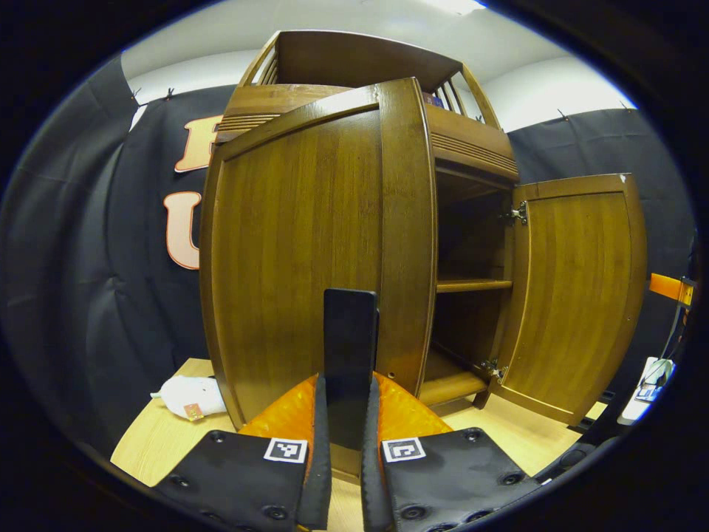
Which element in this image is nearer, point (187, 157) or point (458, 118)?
point (458, 118)

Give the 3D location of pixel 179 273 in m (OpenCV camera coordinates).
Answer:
(-0.635, 0.026, 0.687)

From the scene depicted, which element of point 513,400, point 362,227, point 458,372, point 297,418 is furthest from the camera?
point 458,372

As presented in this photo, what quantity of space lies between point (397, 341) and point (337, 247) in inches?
3.39

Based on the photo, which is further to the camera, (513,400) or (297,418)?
(513,400)

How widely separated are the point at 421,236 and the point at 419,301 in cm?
4.6

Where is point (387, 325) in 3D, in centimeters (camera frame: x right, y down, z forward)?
(2.3, 4.6, 15.5)

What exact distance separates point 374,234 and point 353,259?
2.5cm

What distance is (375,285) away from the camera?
160mm

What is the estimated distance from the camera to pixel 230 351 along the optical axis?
0.26 metres

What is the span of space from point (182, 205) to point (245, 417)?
2.577ft

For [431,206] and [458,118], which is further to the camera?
[458,118]

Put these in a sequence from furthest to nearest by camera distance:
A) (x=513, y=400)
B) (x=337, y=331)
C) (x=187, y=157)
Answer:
(x=187, y=157) > (x=513, y=400) > (x=337, y=331)

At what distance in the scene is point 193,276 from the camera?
2.312ft

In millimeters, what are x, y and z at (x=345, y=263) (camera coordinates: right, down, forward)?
(-7, -2, 167)

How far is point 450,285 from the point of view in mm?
365

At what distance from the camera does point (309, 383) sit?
11.7 centimetres

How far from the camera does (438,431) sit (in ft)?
0.23

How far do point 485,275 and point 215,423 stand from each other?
0.75 metres

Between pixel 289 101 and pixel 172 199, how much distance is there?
0.68 m

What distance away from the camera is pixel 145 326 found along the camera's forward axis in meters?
0.62

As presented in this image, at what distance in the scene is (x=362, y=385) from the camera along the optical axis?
0.11 meters

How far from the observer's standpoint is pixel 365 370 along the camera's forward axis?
0.363 ft
